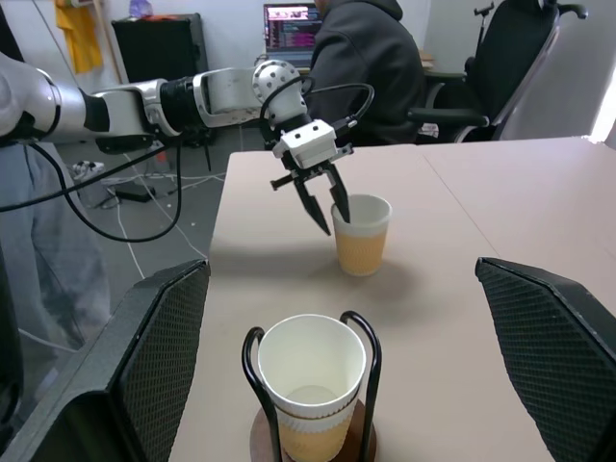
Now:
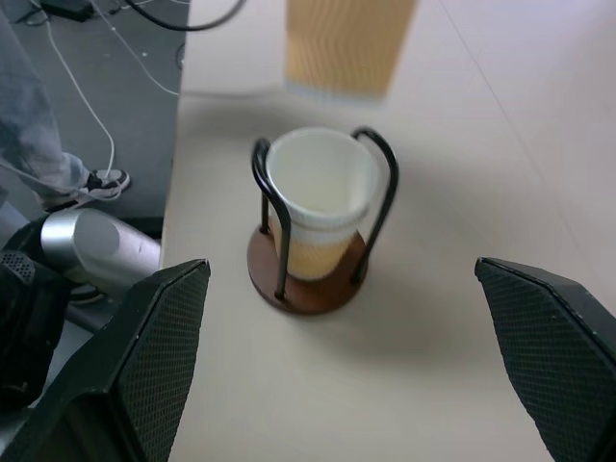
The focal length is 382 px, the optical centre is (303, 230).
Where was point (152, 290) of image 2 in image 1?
on the gripper
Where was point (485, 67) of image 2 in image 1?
[486, 229]
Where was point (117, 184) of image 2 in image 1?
hidden
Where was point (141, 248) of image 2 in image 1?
hidden
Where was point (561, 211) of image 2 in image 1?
hidden
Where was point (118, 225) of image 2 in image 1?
hidden
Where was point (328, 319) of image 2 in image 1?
out of view
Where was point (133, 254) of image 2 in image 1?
hidden
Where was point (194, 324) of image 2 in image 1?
on the gripper
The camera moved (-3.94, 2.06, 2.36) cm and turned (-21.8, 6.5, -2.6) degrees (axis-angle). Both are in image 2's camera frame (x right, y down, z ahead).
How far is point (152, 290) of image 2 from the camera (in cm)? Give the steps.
Same point in image 1: it moves with the camera, so can't triangulate
Estimated depth ≈ 7.6 cm
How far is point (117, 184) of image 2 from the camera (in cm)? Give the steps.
Same point in image 1: hidden, so can't triangulate
Estimated depth ≈ 110.8 cm
